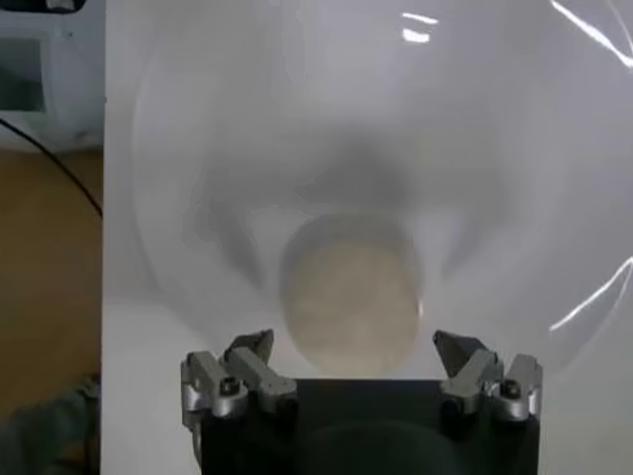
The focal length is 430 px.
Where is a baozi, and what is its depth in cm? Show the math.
Position in the image: (353, 302)
Edge pixels: (284, 309), (417, 309)
Apparent span = 417 - 284 = 133 px
Real span ≈ 8.3 cm
Distance from the camera = focal length * real span / apparent span = 430 * 8.3 / 133 = 26.8 cm
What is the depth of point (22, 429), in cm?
75.1
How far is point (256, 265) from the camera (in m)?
0.271
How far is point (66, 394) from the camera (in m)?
0.913
